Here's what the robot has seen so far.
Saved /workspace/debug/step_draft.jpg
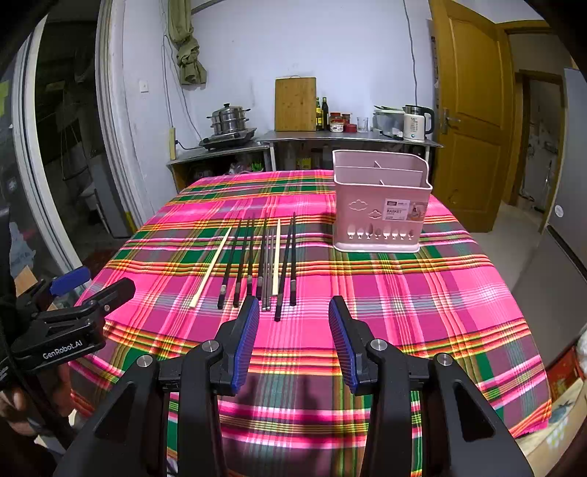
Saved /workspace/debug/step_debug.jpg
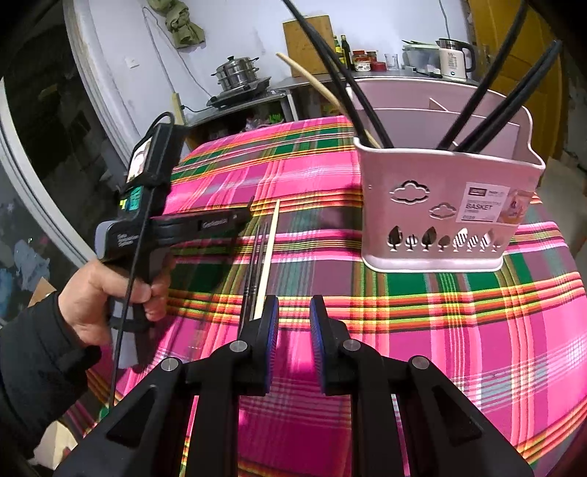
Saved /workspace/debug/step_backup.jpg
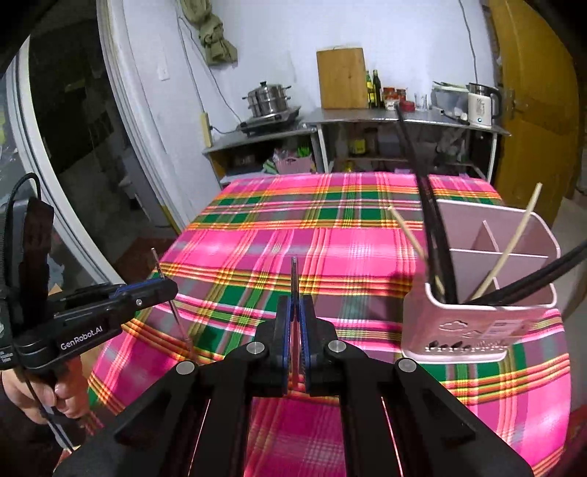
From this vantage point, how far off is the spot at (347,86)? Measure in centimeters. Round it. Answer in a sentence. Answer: The spot at (347,86) has a depth from the camera of 115 cm.
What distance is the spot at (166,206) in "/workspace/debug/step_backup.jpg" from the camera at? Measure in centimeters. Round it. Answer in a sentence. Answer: In camera coordinates, the spot at (166,206) in "/workspace/debug/step_backup.jpg" has a depth of 131 cm.
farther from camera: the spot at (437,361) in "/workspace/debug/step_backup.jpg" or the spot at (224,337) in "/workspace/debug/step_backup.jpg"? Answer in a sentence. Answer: Comparing how far the spot at (437,361) in "/workspace/debug/step_backup.jpg" and the spot at (224,337) in "/workspace/debug/step_backup.jpg" are from the camera, the farther is the spot at (224,337) in "/workspace/debug/step_backup.jpg".
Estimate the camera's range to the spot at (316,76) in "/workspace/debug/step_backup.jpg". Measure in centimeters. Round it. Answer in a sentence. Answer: By my estimate, the spot at (316,76) in "/workspace/debug/step_backup.jpg" is 122 cm from the camera.
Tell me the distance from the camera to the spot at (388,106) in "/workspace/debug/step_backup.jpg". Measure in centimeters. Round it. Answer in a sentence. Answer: Relative to the camera, the spot at (388,106) in "/workspace/debug/step_backup.jpg" sits at a depth of 110 cm.
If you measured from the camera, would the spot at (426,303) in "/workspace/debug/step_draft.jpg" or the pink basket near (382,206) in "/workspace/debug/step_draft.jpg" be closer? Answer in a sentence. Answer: Between the pink basket near (382,206) in "/workspace/debug/step_draft.jpg" and the spot at (426,303) in "/workspace/debug/step_draft.jpg", the nearer to the camera turns out to be the spot at (426,303) in "/workspace/debug/step_draft.jpg".
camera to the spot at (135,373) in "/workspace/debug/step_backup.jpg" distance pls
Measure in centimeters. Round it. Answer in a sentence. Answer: The spot at (135,373) in "/workspace/debug/step_backup.jpg" appears at a camera distance of 24 cm.
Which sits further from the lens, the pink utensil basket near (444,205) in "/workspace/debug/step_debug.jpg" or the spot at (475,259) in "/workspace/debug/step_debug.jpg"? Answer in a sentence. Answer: As for the spot at (475,259) in "/workspace/debug/step_debug.jpg" and the pink utensil basket near (444,205) in "/workspace/debug/step_debug.jpg", the farther away is the spot at (475,259) in "/workspace/debug/step_debug.jpg".
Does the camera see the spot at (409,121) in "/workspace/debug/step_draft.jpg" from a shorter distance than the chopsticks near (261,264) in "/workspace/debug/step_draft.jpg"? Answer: no
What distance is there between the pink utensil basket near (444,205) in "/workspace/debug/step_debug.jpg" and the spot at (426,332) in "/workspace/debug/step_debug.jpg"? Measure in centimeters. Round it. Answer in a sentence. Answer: As the crow flies, the pink utensil basket near (444,205) in "/workspace/debug/step_debug.jpg" to the spot at (426,332) in "/workspace/debug/step_debug.jpg" is 9 cm.
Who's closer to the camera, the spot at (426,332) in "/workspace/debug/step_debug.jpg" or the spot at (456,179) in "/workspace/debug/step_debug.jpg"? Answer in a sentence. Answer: Depth-wise, of the spot at (426,332) in "/workspace/debug/step_debug.jpg" and the spot at (456,179) in "/workspace/debug/step_debug.jpg", the nearer is the spot at (456,179) in "/workspace/debug/step_debug.jpg".
